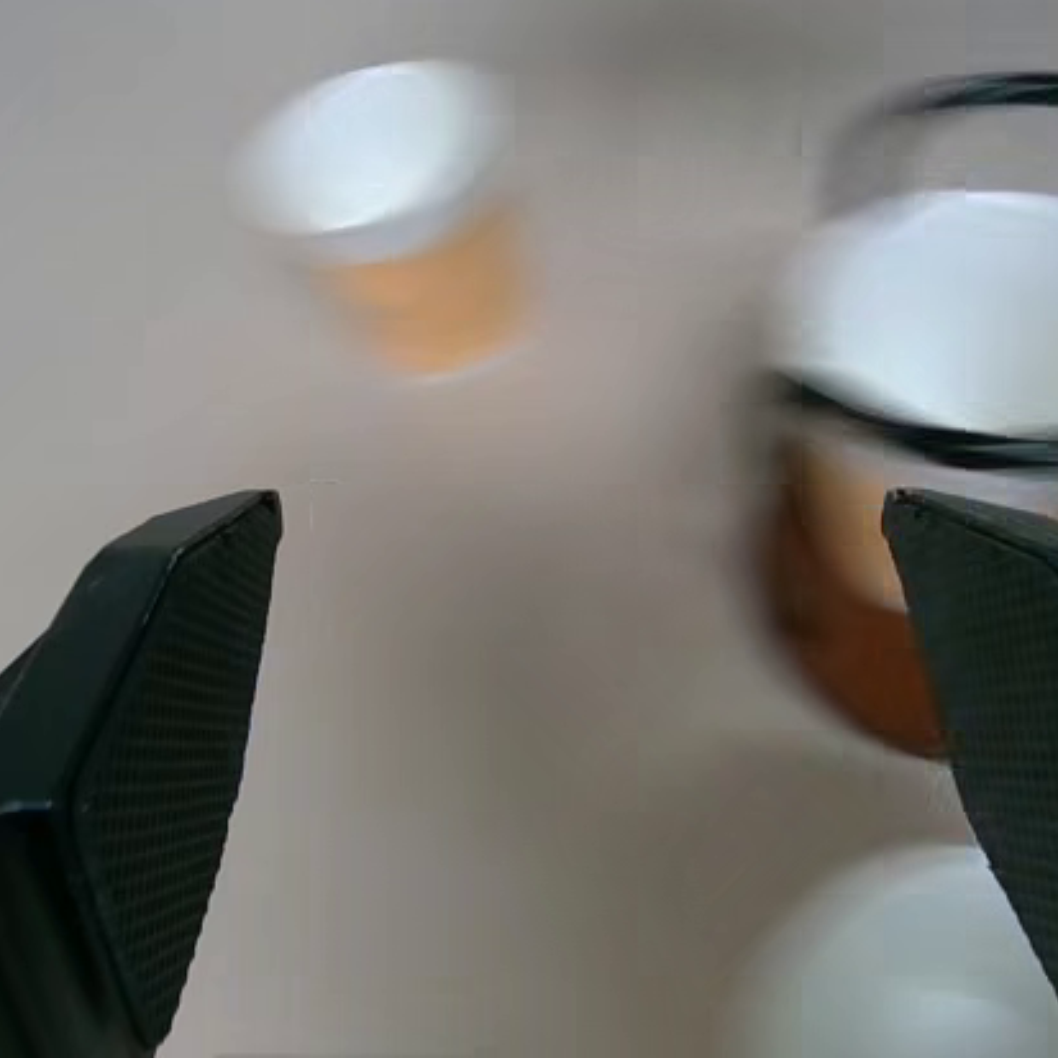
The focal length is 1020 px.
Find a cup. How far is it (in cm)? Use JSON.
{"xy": [398, 224], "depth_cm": 29.7}
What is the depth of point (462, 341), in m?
0.352
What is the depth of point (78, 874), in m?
0.061
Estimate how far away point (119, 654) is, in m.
0.067
